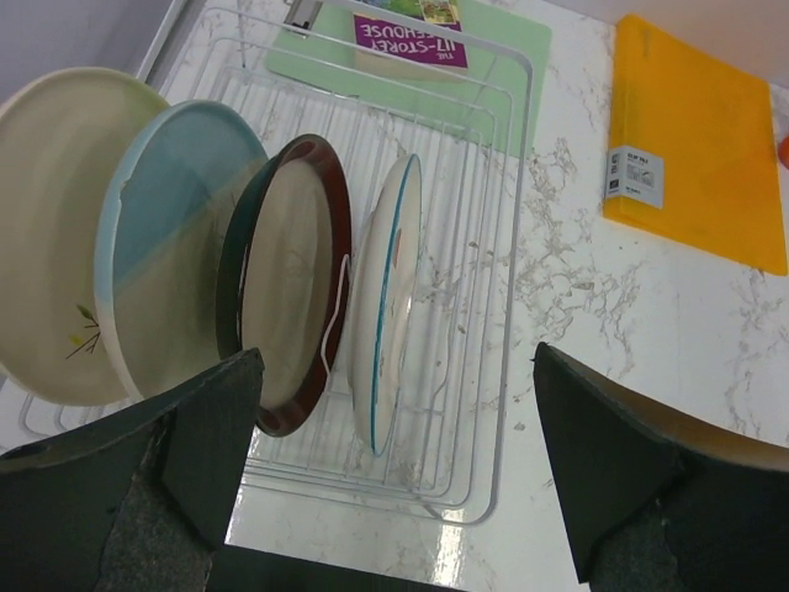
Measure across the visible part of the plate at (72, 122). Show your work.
Physical span ≈ 17.1 cm
Edges: (41, 397), (89, 68)
Apparent span = sqrt((89 - 41)^2 + (397 - 68)^2) = 332 px
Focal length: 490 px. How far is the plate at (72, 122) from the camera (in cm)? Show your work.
Distance = focal length * physical span / apparent span = 490 * 17.1 / 332 = 25.2 cm
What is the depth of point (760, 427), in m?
0.49
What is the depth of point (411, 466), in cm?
41.1
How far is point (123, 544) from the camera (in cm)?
7.6
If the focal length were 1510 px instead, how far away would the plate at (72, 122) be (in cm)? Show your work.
Distance = focal length * physical span / apparent span = 1510 * 17.1 / 332 = 77.8 cm
